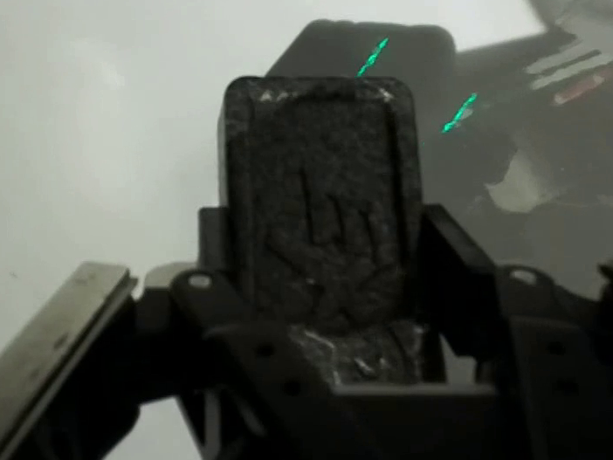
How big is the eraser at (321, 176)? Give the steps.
True size ≈ 6.4 cm
Edge pixels: (321, 77), (321, 332)
Apparent size = 332 - 77 = 255 px
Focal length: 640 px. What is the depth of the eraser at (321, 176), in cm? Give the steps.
Distance from the camera = focal length * true size / apparent size = 640 * 6.4 / 255 = 16.1 cm
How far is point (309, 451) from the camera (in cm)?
7.3
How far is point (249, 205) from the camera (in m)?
0.154
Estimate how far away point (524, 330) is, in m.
0.101
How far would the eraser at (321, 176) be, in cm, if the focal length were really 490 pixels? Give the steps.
Distance from the camera = focal length * true size / apparent size = 490 * 6.4 / 255 = 12.3 cm
